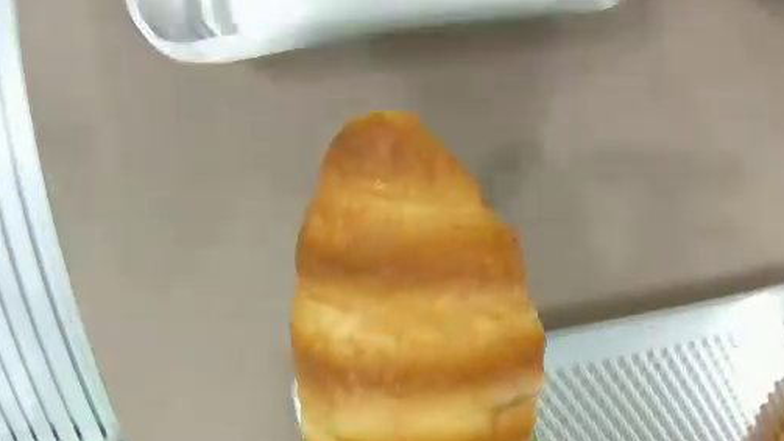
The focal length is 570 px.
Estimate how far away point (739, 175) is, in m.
0.252
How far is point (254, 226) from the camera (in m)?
0.250
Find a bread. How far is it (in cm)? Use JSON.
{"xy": [416, 334], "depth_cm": 9.8}
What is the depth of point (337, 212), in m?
0.104
